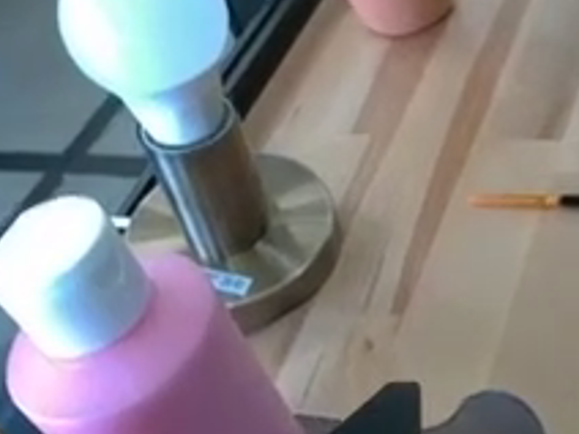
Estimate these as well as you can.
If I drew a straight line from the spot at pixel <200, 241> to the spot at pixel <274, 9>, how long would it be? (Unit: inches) 8.8 inches
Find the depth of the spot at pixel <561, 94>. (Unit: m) 0.433 metres
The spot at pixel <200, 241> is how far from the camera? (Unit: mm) 391 millimetres
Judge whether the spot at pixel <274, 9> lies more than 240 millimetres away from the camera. yes
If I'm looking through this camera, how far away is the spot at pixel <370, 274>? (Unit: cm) 38.8 centimetres
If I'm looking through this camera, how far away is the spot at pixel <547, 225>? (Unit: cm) 37.0 centimetres
